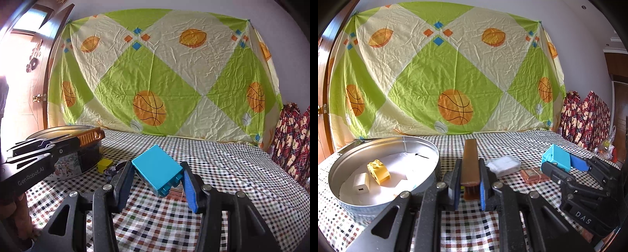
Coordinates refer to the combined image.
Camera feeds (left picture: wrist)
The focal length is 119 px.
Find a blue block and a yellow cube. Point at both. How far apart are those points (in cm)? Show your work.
Blue block: at (158, 171), depth ≈ 10.0 cm
Yellow cube: at (104, 165), depth ≈ 23.6 cm
Gap in the image plane ≈ 12.0 cm
Depth gap = 23.6 - 10.0 = 13.6 cm
Distance = √(gap in the image plane² + depth gap²) = √(12.0² + 13.6²) = 18.1 cm
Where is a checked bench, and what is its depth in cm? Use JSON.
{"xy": [232, 174], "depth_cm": 25.3}
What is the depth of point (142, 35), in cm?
43.4
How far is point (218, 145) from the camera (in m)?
0.473
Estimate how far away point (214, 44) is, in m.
0.407
